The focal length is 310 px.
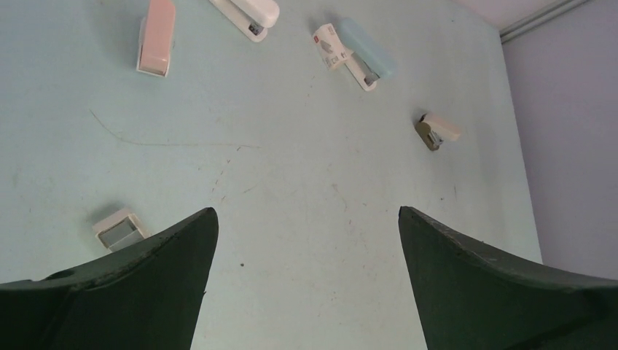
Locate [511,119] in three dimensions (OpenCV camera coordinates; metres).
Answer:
(0.498, -0.141, 0.768)

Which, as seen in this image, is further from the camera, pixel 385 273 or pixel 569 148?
pixel 569 148

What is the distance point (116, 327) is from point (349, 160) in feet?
1.26

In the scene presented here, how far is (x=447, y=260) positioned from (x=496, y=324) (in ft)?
0.09

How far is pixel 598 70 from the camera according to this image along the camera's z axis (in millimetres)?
694

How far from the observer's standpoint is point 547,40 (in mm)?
773

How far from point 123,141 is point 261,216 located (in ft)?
0.51

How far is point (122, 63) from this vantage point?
0.30 metres

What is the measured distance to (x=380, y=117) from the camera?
492 mm

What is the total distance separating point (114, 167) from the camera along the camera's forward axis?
27.8 cm

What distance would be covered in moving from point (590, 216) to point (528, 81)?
0.36 m

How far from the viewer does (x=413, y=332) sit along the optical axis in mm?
451

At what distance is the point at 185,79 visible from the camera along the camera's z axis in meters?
0.33

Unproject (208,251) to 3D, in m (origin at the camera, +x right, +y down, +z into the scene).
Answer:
(-0.044, 0.033, 0.136)

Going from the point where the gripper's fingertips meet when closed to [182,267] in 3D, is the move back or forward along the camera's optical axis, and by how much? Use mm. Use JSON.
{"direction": "back", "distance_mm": 42}

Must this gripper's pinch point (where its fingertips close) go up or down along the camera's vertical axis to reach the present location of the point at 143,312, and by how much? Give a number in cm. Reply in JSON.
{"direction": "down", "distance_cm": 1.9}

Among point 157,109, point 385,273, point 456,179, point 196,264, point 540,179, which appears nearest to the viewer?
point 196,264

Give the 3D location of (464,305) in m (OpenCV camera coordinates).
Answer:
(0.043, 0.036, 0.086)

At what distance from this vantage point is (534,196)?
78.9cm

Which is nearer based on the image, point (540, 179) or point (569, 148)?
point (569, 148)

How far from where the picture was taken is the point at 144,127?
29.8 cm

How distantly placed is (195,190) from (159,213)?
0.129ft

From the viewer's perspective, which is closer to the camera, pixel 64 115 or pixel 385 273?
pixel 64 115

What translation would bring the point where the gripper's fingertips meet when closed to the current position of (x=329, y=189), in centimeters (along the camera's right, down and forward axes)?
(2.6, 0.0, 26.0)

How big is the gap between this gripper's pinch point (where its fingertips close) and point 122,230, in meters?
0.20

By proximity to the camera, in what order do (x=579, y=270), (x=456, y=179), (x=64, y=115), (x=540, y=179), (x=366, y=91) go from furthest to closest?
(x=540, y=179) > (x=579, y=270) > (x=456, y=179) > (x=366, y=91) > (x=64, y=115)

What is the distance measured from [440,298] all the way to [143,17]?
362 millimetres
